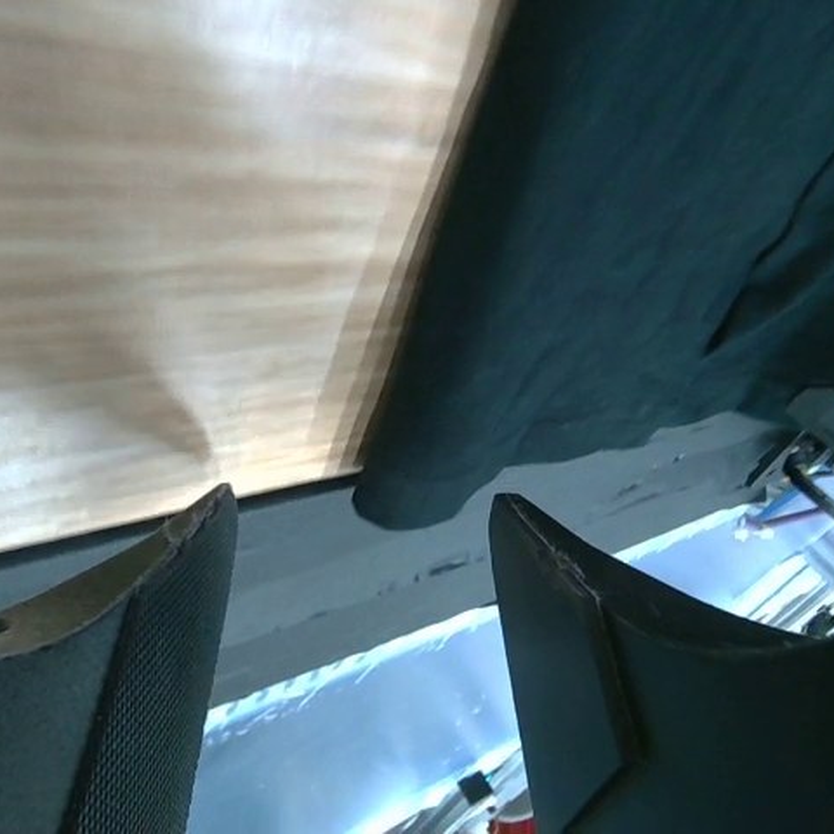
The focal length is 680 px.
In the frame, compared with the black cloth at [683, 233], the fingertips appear lower.
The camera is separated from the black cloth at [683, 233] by 17.0cm.
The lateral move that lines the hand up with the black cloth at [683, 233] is 8.0cm right.
